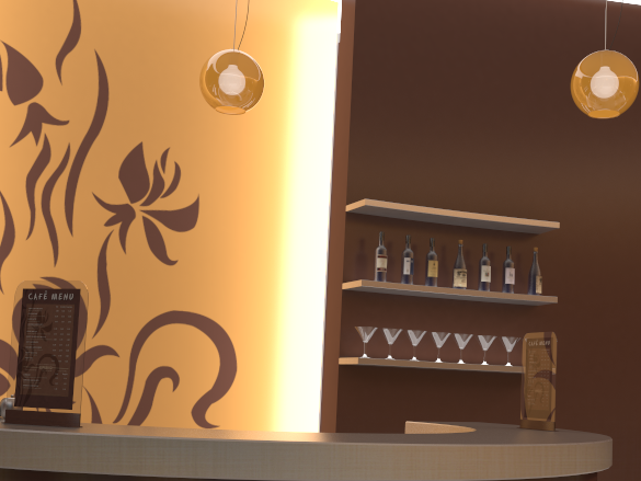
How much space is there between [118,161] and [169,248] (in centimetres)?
57

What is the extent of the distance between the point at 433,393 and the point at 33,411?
10.5 ft

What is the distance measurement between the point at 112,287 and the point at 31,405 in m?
2.80

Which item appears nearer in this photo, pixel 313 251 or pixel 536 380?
pixel 536 380

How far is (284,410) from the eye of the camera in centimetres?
607

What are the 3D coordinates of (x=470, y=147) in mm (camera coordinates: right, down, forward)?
(912, -564, 5895)

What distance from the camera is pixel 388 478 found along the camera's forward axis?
252 cm

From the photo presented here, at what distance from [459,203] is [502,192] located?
0.30 metres

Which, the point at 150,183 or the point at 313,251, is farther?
the point at 313,251

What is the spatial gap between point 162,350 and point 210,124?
1.40 metres

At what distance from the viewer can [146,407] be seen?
5.61 m

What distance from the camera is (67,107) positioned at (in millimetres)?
5569

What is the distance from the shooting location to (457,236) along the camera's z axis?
5.79 m

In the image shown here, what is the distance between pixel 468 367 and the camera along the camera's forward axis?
5.43m

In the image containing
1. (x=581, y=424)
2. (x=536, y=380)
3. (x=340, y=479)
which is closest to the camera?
(x=340, y=479)

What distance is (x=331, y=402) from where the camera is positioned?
17.9 ft

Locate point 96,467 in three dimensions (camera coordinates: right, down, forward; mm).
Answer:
(-560, 570, 2449)

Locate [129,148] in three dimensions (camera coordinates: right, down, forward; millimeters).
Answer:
(-1093, -525, 5732)

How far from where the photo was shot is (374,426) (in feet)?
17.9

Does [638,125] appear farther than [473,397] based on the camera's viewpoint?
Yes

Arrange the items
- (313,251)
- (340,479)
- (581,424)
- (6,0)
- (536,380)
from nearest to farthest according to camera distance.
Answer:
1. (340,479)
2. (536,380)
3. (6,0)
4. (581,424)
5. (313,251)

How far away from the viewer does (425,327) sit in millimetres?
5651

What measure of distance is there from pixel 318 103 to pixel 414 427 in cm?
271
